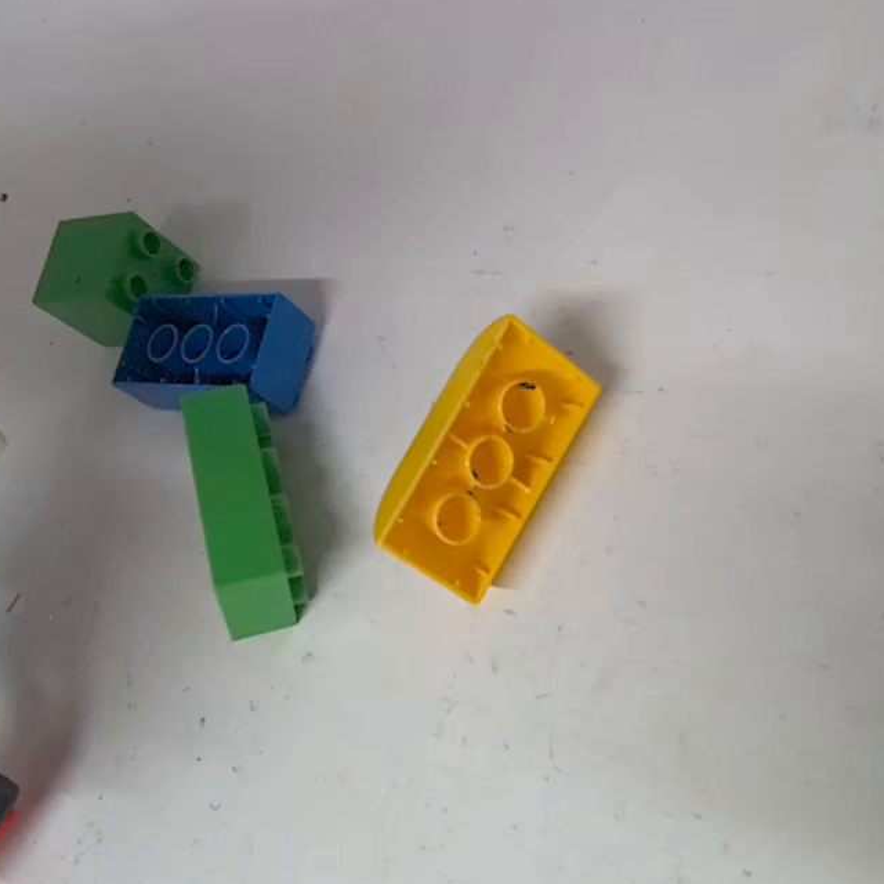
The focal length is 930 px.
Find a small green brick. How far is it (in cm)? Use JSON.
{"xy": [111, 260], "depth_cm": 32.0}
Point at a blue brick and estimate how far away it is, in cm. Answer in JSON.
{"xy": [203, 340], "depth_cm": 31.2}
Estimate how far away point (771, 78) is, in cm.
26.7
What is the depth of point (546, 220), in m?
0.286
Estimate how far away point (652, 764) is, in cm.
22.4
